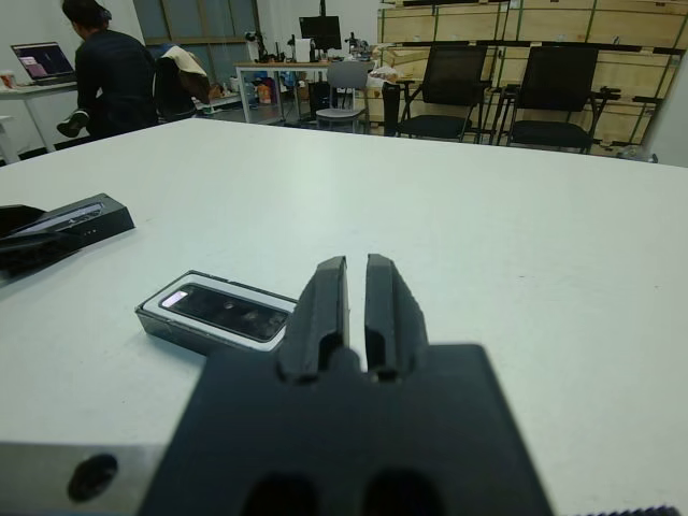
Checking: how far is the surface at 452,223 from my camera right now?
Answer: Roughly 34.6 centimetres.
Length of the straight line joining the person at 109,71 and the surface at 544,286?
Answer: Roughly 261.0 centimetres.
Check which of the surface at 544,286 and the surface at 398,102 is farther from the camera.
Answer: The surface at 398,102.
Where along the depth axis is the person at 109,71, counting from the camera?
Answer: Roughly 187.4 centimetres.
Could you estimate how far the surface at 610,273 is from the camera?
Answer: Roughly 26.6 centimetres.
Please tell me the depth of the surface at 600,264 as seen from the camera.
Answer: Roughly 27.7 centimetres.
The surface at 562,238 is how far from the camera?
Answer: Roughly 31.4 centimetres.
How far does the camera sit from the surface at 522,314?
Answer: Roughly 22.8 centimetres.
